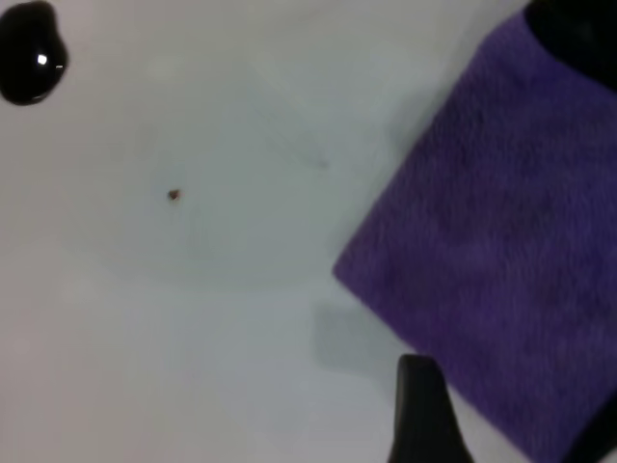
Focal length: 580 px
Estimate how far from the lens the rag at (x=501, y=222) is. Give it in m. about 0.206 metres
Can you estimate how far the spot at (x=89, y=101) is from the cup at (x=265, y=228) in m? not in view
